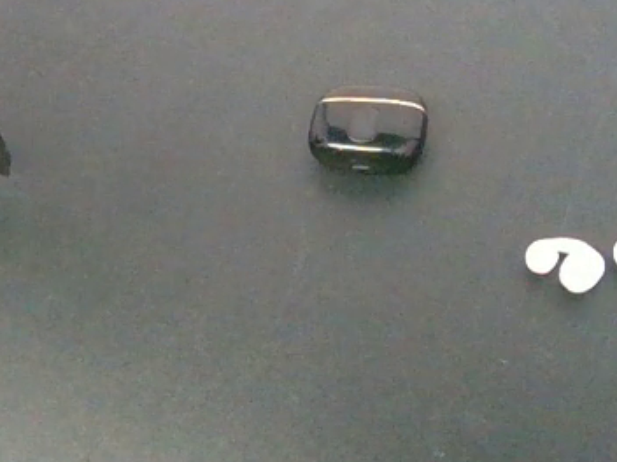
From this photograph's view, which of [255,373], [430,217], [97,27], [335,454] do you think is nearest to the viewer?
[335,454]

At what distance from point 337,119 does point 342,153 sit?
0.055 feet

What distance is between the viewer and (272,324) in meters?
0.335

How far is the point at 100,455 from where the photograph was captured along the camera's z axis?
1.015 ft

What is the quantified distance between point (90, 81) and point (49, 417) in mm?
203

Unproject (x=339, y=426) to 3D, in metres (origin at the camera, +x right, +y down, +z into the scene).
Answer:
(0.011, 0.078, 0.309)

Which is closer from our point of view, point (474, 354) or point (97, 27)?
point (474, 354)

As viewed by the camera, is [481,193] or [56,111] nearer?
[481,193]

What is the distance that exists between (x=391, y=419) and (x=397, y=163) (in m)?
0.117

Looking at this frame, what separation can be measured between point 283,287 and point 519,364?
10.1 cm

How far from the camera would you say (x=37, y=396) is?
326 millimetres

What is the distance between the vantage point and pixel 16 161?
15.83 inches

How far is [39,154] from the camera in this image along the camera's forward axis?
15.86 inches

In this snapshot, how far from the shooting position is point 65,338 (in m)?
0.340

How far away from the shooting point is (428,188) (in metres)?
0.365

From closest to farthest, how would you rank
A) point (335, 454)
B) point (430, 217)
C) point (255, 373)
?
point (335, 454)
point (255, 373)
point (430, 217)

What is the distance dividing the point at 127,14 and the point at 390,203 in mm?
213

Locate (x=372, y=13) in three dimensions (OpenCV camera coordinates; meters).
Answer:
(0.033, -0.120, 0.430)

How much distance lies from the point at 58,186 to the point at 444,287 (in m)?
0.201

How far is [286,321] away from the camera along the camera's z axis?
336mm

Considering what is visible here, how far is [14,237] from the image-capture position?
0.375 meters

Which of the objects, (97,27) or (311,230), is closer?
(311,230)

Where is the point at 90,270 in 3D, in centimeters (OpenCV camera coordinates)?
(-10.6, 1.9, 35.9)
